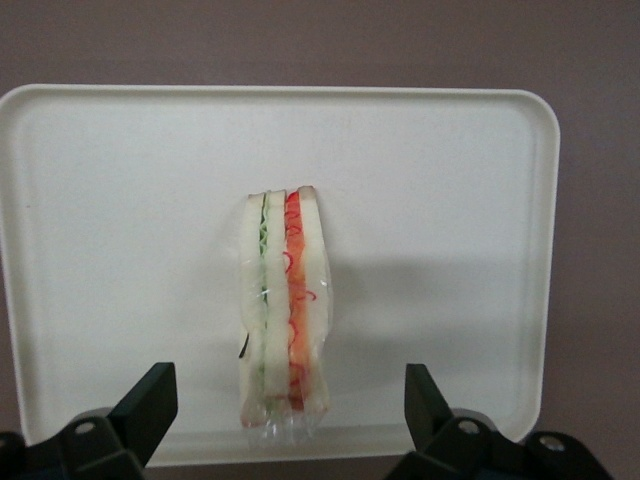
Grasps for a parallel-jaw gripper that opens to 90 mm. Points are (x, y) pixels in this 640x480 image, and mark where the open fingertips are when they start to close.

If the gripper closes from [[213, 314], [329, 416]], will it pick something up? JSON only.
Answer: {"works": true}

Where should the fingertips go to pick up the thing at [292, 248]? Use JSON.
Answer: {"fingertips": [[223, 310], [349, 301]]}

